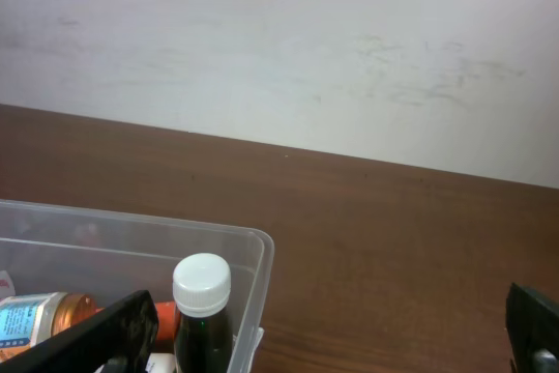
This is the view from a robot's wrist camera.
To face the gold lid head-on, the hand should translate 15.5 centimetres left and 8.9 centimetres down.
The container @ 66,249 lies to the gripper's left.
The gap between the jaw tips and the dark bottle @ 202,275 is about 10.5 centimetres.
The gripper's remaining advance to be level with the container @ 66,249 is 14.0 centimetres.
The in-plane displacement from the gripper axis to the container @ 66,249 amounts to 19.5 centimetres left and 8.1 centimetres down.
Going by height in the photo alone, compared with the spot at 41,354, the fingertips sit higher.
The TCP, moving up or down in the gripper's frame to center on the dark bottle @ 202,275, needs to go 4.6 centimetres down.
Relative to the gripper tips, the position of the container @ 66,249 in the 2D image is higher.
